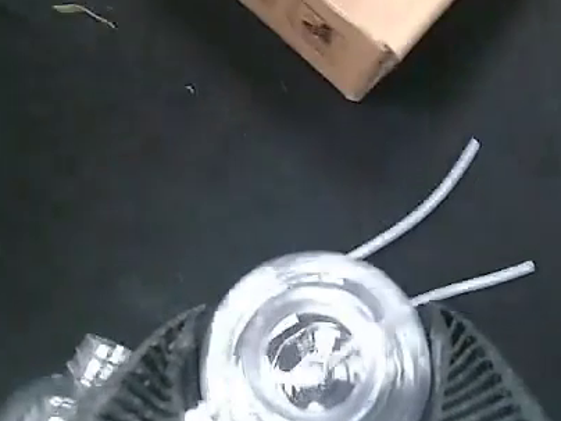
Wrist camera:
the depth at the spot at pixel <397, 88>? Round it. -> 26 cm
Depth estimate for the spot at pixel <557, 282>, please. Round it. -> 25 cm
Measure the spot at pixel <107, 93> to the spot at pixel <492, 39>, straight line. Round it. -> 16 cm
Estimate how far from the lens the spot at pixel <370, 238> is. Round it. -> 25 cm
Tell me the distance from the viewpoint to the spot at pixel <357, 243>. Round it. -> 25 cm
Has the spot at pixel <107, 93> got more than 40 cm of space between it and the camera? (Y/N) -> N
I want to know how far the spot at pixel <517, 229> is from the camera. Round it. -> 25 cm
How far away does the spot at pixel <492, 39> sit from the point where this was shot? Round it. -> 27 cm
